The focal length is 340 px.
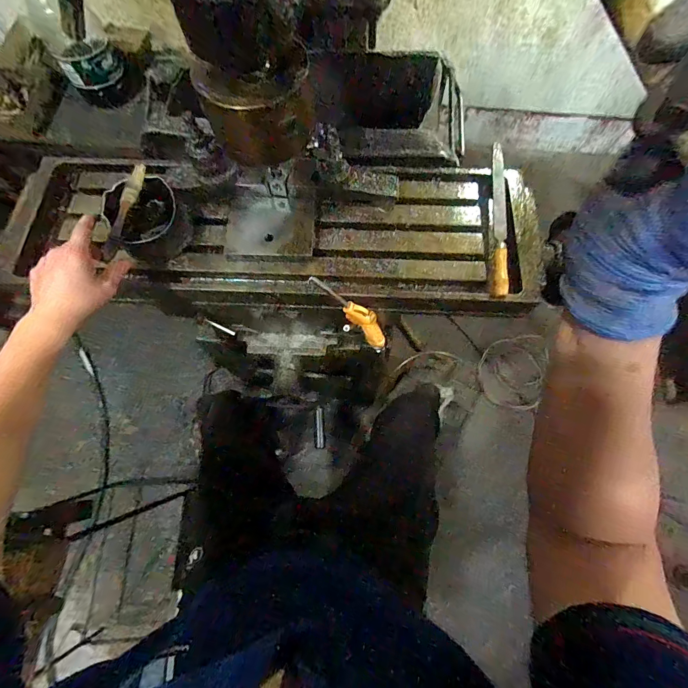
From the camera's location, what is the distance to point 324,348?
2.139ft

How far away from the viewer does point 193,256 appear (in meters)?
0.51

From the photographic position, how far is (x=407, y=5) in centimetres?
121.8

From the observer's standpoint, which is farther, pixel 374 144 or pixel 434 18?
pixel 434 18

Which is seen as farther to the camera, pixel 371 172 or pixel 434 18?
pixel 434 18

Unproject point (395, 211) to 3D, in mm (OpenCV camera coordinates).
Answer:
(81, -208, 537)

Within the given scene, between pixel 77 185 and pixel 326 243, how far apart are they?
43.2 centimetres

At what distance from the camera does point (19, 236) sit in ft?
1.74

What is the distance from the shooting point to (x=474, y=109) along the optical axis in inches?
60.19

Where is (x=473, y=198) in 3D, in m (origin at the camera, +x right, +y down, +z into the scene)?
(0.206, -0.231, 0.542)

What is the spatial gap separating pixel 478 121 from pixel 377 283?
1528 millimetres

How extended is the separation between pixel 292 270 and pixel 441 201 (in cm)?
26.4

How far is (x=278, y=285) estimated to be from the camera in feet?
1.64

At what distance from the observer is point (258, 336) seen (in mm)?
651

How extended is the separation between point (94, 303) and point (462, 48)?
162.6 cm

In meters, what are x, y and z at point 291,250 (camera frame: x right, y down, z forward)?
(-0.078, -0.138, 0.506)

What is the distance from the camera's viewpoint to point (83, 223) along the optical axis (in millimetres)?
404

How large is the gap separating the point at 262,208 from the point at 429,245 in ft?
0.84

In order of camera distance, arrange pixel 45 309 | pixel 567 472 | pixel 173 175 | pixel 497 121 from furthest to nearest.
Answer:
pixel 497 121 → pixel 173 175 → pixel 45 309 → pixel 567 472

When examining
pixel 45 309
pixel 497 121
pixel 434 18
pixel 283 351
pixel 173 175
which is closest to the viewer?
pixel 45 309

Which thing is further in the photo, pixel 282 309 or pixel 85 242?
pixel 282 309

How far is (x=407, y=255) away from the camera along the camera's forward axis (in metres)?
0.51

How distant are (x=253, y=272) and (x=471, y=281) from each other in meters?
0.32
